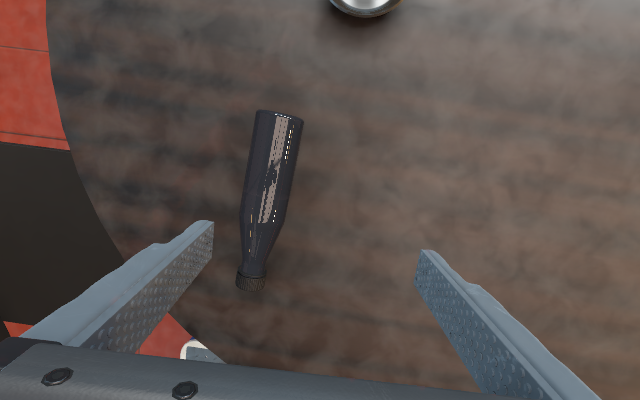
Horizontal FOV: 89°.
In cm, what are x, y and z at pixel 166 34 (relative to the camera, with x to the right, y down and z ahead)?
(-17.4, -18.8, 37.1)

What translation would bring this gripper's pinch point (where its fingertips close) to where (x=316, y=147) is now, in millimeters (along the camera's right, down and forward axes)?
(-2, -94, 172)

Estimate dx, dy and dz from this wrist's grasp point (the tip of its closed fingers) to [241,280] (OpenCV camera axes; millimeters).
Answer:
(-86, 57, 164)

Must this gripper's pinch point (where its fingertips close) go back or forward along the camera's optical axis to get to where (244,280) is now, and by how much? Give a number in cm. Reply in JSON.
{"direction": "forward", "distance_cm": 16.1}

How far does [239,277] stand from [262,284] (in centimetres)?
2.8

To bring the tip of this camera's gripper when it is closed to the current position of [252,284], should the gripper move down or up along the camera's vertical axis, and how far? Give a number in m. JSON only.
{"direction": "down", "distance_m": 0.062}

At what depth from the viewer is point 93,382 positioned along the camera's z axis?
0.062 metres

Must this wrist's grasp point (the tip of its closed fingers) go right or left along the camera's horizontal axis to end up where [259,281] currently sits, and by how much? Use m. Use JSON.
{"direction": "left", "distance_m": 0.067}

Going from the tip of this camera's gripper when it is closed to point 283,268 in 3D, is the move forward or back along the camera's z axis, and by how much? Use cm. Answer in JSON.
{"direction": "forward", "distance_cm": 19.3}

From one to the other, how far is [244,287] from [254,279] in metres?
0.015

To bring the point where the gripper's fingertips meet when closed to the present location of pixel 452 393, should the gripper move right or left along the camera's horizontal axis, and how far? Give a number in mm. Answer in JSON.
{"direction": "right", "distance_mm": 32}

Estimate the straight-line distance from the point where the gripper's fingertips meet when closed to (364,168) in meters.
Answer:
0.193

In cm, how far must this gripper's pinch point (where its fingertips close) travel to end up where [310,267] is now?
19.7

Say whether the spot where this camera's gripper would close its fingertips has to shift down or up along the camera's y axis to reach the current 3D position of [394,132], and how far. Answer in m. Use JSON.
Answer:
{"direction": "up", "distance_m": 0.110}

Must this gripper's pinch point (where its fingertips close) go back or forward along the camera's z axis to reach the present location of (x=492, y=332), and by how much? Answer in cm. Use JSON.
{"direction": "back", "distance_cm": 8.4}

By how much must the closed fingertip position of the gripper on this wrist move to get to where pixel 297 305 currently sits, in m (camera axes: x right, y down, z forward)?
(-0.025, 0.097, 0.198)

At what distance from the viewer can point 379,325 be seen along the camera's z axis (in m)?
0.400

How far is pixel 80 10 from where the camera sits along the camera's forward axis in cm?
37.3

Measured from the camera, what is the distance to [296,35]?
14.31 inches
